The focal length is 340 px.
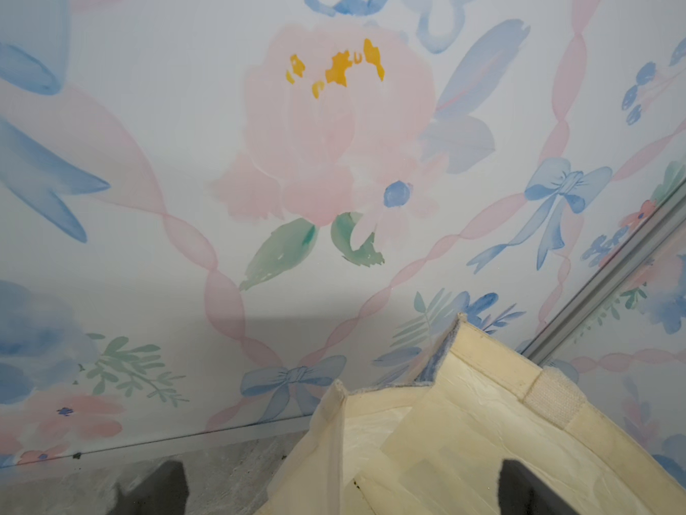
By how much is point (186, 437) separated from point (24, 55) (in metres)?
0.377

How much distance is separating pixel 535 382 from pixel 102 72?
0.362 m

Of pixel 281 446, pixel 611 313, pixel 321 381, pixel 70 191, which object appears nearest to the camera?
pixel 70 191

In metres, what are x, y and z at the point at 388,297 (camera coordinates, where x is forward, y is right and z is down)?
(0.429, 0.056, 0.048)

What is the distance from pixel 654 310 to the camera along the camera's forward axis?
21.70 inches

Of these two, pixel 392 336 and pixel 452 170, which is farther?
pixel 392 336

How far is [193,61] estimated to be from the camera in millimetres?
217

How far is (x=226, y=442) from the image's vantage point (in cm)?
41.7

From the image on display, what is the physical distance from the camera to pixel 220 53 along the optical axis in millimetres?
220

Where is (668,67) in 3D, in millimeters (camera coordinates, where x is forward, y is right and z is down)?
(377, 346, -188)

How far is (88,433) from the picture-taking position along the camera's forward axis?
0.357m

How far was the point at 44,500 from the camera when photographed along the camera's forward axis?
31.3 centimetres

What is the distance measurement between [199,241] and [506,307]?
0.490 metres

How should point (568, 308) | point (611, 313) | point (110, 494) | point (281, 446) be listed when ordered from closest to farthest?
1. point (110, 494)
2. point (281, 446)
3. point (611, 313)
4. point (568, 308)

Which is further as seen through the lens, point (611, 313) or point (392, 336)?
point (611, 313)

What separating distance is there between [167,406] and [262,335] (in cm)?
13.5

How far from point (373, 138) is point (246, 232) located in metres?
0.131

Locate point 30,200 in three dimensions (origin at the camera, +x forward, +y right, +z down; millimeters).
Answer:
(223, -201, -34)

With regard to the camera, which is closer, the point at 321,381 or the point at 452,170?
the point at 452,170

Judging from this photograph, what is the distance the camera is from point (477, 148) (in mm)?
344

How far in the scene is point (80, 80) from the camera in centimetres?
20.1

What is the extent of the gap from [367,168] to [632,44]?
0.925 ft

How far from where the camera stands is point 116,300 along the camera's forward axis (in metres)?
0.286
